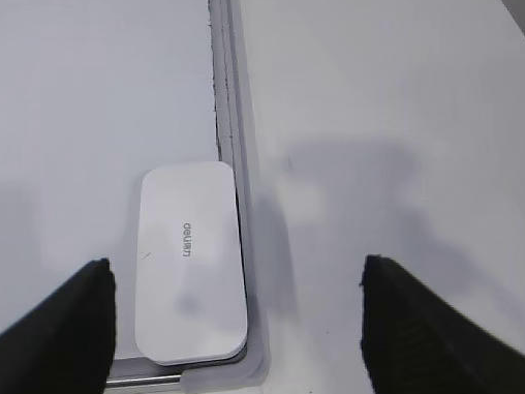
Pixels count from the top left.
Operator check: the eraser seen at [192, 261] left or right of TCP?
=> left
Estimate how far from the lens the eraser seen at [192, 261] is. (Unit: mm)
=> 291
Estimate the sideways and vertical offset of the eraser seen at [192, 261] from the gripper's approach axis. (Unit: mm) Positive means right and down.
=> (-23, 87)
